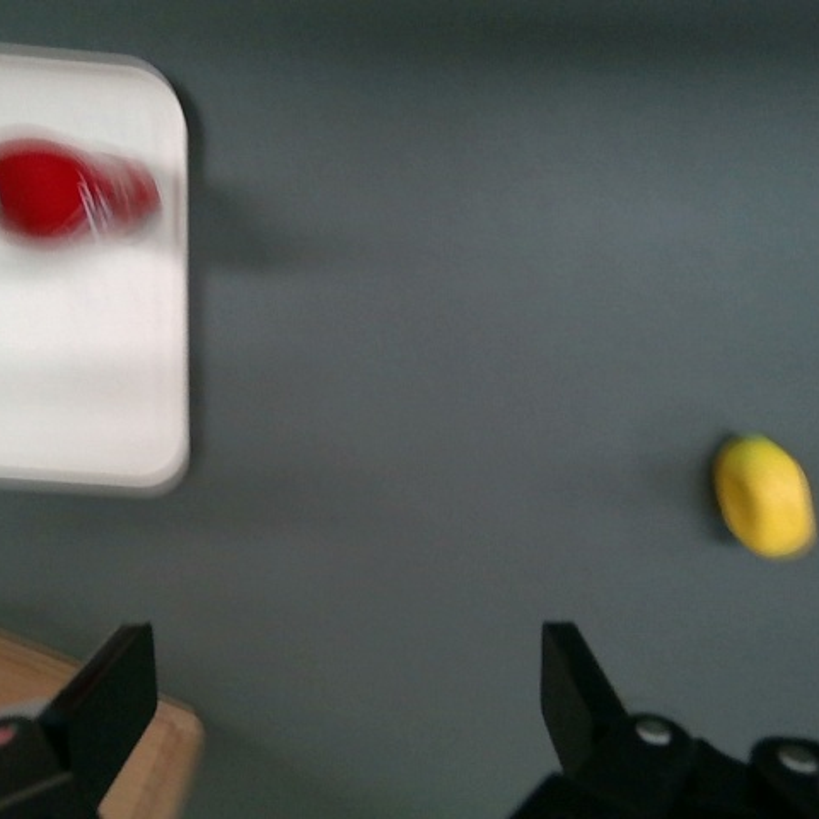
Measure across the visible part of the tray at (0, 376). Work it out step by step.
Real span ≈ 28.1 cm
Edge pixels: (9, 46), (9, 483)
Apparent span = 483 - 46 = 437 px
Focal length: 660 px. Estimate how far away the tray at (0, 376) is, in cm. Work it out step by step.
Distance from the camera = focal length × real span / apparent span = 660 × 28.1 / 437 = 42.4 cm
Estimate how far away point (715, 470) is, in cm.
47.8
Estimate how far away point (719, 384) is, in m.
0.461
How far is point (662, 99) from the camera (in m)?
0.408
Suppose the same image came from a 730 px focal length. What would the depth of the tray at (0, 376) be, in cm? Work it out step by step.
Distance from the camera = focal length × real span / apparent span = 730 × 28.1 / 437 = 46.9 cm
